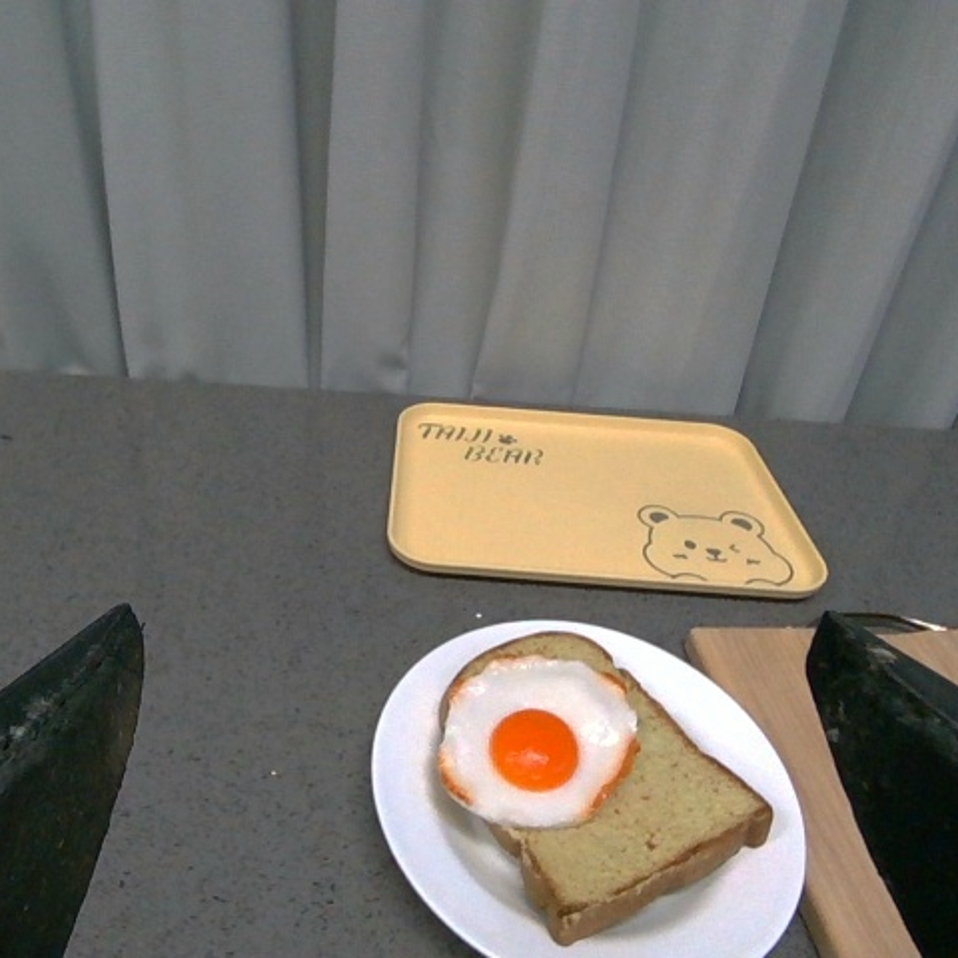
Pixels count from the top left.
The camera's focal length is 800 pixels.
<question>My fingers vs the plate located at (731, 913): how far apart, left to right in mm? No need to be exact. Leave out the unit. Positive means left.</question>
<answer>-132</answer>
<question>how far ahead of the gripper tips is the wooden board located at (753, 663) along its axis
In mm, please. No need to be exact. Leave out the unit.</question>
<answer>278</answer>
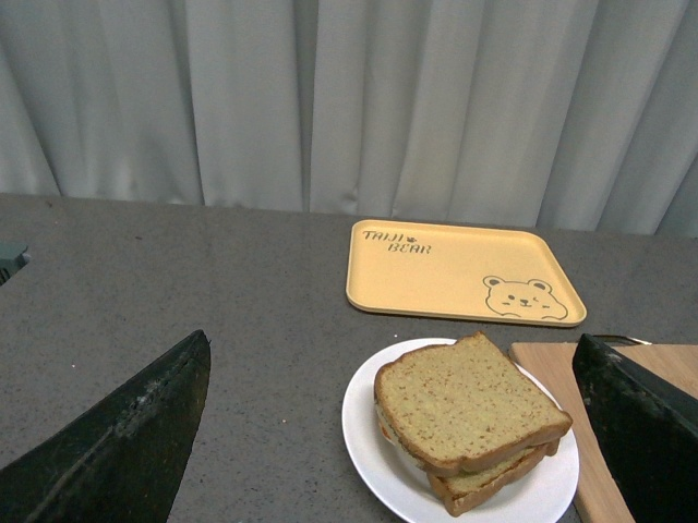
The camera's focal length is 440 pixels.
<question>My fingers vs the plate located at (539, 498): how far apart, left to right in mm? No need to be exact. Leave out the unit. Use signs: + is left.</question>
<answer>-137</answer>
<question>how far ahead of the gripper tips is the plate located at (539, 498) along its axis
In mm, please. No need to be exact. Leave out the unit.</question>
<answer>120</answer>
